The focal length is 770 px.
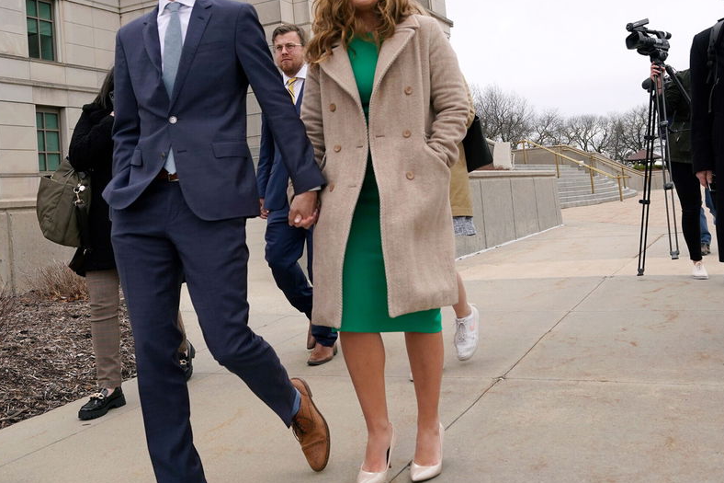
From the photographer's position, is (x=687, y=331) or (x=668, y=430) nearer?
(x=668, y=430)

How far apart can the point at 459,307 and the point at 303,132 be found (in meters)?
2.16

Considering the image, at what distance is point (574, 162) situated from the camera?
33.3 meters

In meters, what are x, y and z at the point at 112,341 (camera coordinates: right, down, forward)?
(-1.44, 0.58, 4.41)

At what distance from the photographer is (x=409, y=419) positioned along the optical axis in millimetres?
3743

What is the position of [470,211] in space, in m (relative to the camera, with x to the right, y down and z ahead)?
(0.69, -0.20, 5.01)

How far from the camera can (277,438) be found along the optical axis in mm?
3643

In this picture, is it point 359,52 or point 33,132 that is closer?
point 359,52

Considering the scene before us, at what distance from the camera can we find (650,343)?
5.00 meters

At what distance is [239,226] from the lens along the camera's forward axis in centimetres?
277

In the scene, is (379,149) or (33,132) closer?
(379,149)

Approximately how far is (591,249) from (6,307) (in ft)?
25.3

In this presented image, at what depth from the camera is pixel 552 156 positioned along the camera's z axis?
132 feet

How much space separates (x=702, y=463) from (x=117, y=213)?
2.33 metres

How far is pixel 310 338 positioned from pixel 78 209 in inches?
72.1

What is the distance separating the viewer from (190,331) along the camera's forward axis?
671cm

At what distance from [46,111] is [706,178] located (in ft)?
78.5

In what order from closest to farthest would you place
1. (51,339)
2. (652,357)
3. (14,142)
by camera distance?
1. (652,357)
2. (51,339)
3. (14,142)

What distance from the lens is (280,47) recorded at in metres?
5.10

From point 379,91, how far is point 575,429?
66.3 inches

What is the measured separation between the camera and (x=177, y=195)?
8.95 ft

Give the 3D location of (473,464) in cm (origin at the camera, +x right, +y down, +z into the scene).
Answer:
(43, 86, 309)

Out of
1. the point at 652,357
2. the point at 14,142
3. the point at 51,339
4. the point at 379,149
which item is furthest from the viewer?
the point at 14,142
